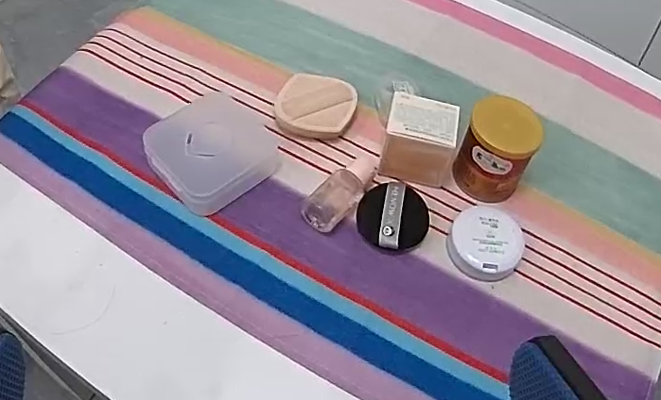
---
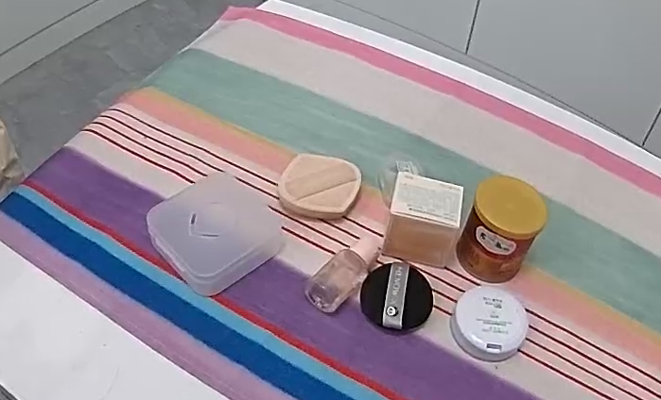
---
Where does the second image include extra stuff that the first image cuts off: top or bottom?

top

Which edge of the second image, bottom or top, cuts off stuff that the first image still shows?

bottom

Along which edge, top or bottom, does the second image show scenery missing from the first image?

top

